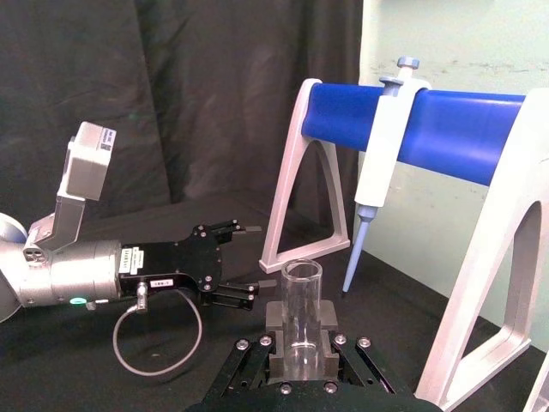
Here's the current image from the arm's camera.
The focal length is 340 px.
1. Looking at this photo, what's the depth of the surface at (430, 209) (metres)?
0.785
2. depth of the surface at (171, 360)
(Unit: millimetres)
363
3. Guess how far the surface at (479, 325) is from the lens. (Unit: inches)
16.1
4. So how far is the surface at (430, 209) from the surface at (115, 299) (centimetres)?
69.9
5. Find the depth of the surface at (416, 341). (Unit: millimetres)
393
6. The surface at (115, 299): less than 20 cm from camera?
no
